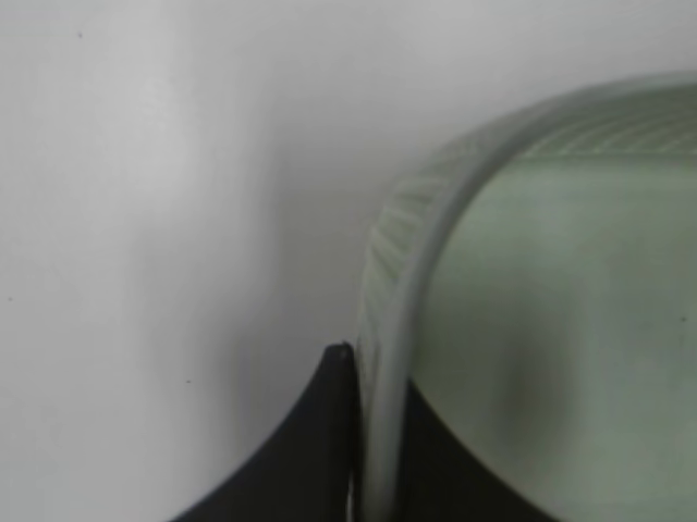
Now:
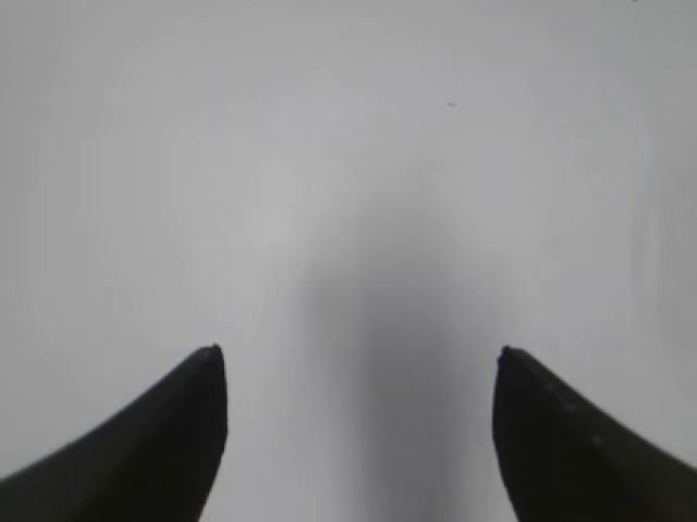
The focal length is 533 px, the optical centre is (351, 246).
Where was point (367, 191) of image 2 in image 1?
out of view
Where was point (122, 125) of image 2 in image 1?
out of view
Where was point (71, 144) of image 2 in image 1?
out of view
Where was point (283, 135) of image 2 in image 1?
out of view
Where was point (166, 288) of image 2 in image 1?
out of view
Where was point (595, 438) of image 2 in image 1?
on the gripper
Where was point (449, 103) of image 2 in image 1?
out of view
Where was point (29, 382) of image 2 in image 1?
out of view
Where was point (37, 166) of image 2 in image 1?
out of view
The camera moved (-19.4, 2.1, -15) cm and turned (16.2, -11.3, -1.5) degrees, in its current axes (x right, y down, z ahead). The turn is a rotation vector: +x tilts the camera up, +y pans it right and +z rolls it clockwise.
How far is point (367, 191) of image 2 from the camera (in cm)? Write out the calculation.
Same point in image 1: out of view, so can't triangulate
Estimated depth ≈ 34.8 cm
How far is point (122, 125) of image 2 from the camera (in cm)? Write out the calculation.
Same point in image 1: out of view, so can't triangulate
Estimated depth ≈ 35.2 cm
